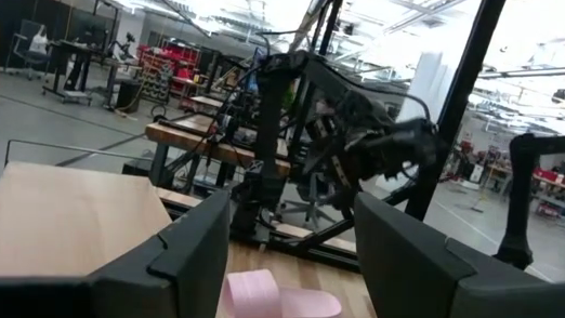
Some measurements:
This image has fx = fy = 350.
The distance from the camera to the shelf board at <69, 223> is 1.2ft.
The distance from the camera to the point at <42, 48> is 14.8ft.
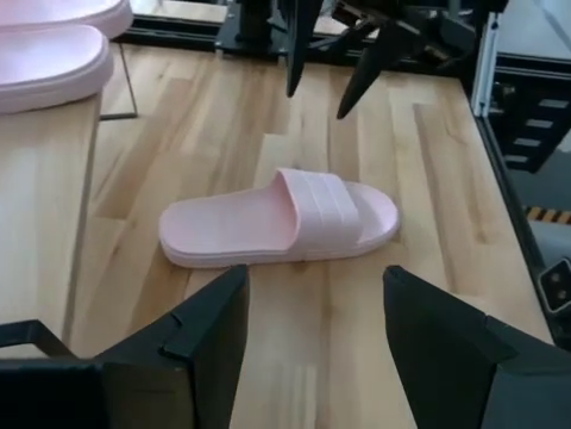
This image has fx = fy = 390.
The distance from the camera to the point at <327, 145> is 1.8ft.
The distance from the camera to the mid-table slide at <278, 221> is 1.4ft.
